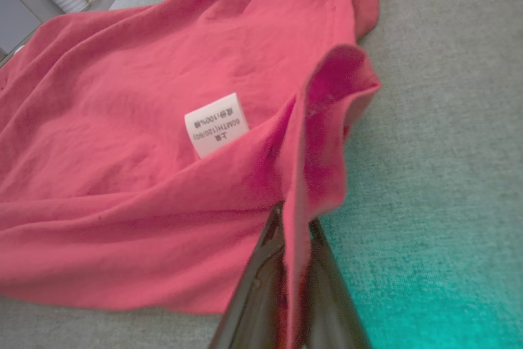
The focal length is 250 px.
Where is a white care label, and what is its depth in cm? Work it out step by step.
Location: (215, 124)
Edges: (190, 138), (243, 114)
Size in the image = √((243 − 190)² + (138 − 114)²) = 58 px
Real size ≈ 2.5 cm
Depth = focal length × real size ÷ size in the image = 250 × 2.5 ÷ 58 = 10.8 cm
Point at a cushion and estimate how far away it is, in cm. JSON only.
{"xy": [444, 299], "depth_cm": 7.6}
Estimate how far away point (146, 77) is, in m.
0.15
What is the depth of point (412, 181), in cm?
9.2
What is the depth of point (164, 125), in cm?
12.7
